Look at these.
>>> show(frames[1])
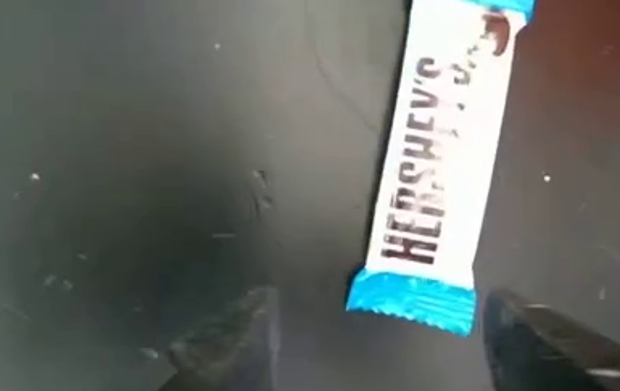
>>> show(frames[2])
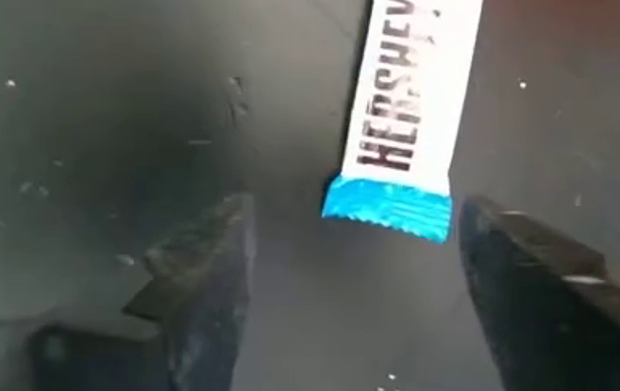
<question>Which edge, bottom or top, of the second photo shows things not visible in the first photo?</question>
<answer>bottom</answer>
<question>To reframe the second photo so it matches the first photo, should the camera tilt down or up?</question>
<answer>up</answer>
